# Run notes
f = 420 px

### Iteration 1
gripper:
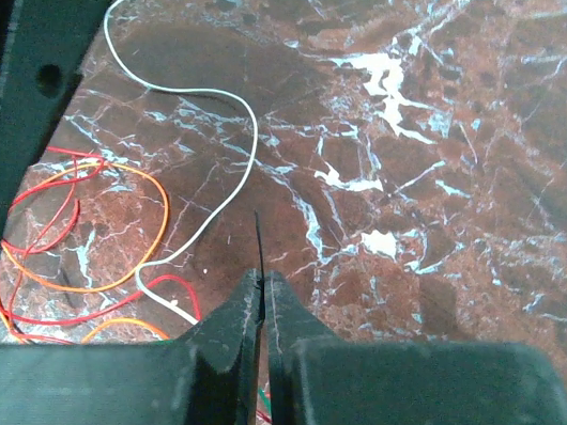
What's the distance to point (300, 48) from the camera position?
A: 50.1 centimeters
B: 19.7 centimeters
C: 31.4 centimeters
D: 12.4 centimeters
C
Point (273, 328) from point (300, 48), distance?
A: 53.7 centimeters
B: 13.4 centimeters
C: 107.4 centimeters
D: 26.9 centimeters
D

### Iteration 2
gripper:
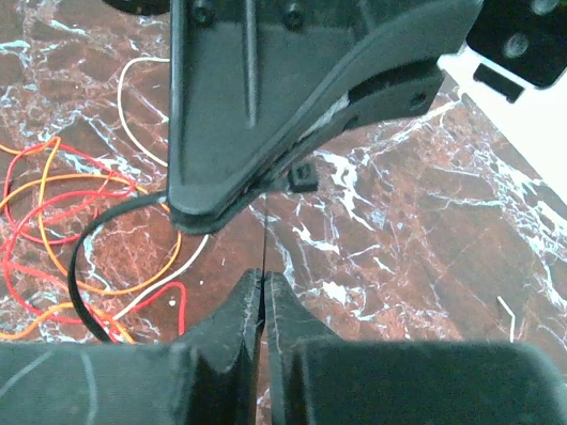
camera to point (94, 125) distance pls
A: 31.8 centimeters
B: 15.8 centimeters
A
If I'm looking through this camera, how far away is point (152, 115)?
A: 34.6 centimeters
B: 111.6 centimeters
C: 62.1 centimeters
A

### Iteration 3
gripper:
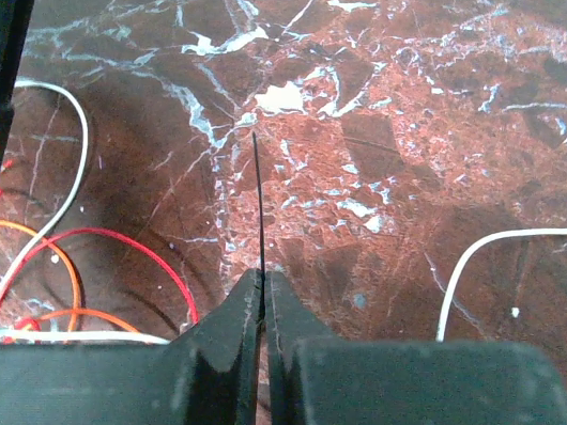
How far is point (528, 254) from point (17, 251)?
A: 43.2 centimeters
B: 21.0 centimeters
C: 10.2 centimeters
B
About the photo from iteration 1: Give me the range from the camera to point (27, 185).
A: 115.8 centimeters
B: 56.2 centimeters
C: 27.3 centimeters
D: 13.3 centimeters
C
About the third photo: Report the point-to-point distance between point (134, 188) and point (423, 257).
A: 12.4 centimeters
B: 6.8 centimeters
A

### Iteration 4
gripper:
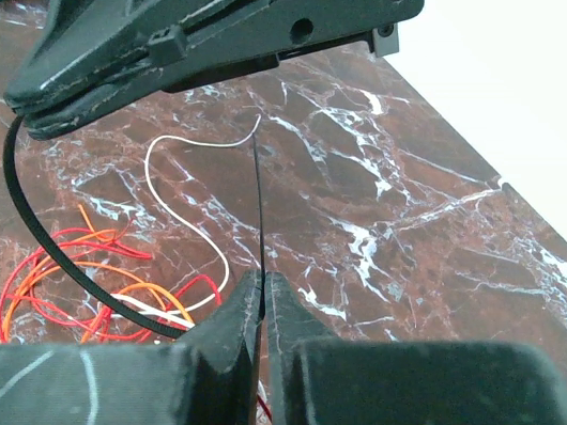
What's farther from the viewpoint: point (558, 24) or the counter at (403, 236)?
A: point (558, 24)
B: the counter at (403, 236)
A
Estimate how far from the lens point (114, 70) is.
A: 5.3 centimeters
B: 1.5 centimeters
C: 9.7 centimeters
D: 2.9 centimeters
C
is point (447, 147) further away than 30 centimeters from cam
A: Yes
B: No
A
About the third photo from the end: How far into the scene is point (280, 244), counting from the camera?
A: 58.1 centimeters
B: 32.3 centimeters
B
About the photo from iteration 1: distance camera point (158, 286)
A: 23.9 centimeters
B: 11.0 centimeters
A
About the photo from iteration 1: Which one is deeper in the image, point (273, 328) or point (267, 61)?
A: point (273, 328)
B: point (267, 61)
B
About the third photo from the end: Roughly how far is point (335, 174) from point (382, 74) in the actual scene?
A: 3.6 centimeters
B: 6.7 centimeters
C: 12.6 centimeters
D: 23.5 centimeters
D
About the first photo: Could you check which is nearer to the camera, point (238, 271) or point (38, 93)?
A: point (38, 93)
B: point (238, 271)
A
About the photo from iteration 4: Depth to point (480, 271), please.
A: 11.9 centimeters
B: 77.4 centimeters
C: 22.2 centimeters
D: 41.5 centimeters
D
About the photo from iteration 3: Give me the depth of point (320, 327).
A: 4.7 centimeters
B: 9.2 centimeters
B
